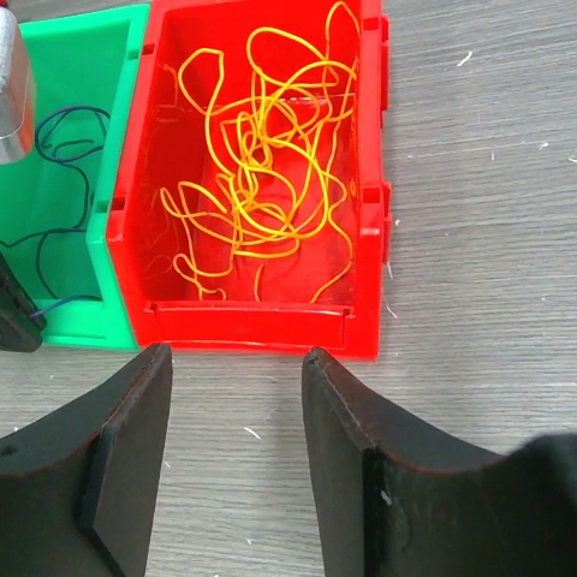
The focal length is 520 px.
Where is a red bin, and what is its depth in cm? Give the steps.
Pixel: (262, 307)
Edges: (119, 165), (383, 180)
Span in the image = √((383 − 119)² + (180 − 165)²) = 264 px
True span ≈ 12.1 cm
Distance from the camera = focal length × true span ÷ span in the image = 520 × 12.1 ÷ 264 = 23.8 cm
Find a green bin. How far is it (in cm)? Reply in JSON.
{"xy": [85, 47], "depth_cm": 29.4}
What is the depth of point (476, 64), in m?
0.303
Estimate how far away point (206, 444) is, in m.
0.274
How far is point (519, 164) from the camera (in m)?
0.276
